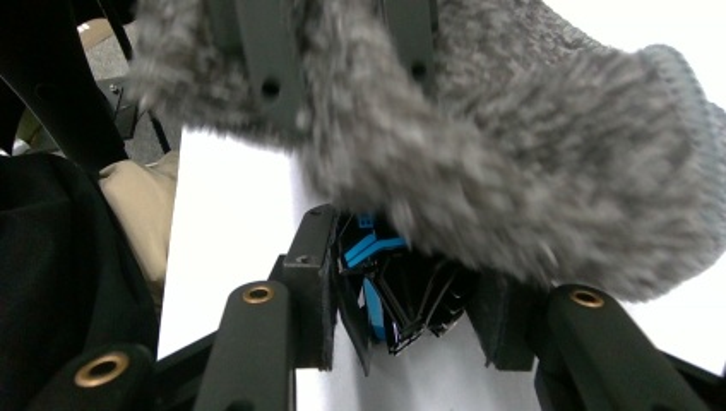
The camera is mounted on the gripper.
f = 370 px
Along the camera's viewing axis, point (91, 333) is 20.1 centimetres out.
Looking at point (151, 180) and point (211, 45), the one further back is point (151, 180).
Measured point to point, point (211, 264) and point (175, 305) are 1.9 centimetres apart.
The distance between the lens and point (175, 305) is 13.8 centimetres.
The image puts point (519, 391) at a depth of 11.6 centimetres.
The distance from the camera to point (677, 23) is 21.0 centimetres.
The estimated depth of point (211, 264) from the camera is 14.6 centimetres.
